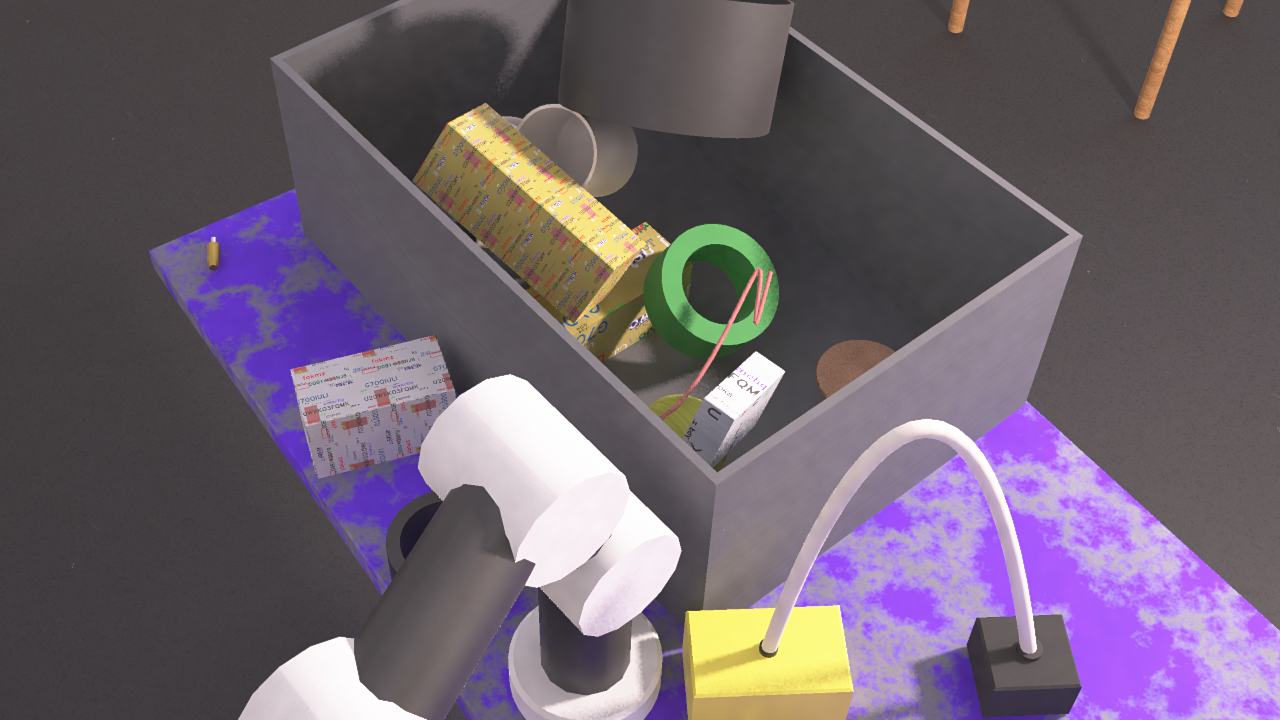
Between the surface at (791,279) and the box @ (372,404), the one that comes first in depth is the box @ (372,404).
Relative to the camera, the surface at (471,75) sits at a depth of 1.56 m.
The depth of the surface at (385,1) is 2.90 m.
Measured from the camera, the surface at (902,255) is 1.46 m away.
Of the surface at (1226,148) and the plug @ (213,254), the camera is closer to the plug @ (213,254).
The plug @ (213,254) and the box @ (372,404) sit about 0.31 m from each other.
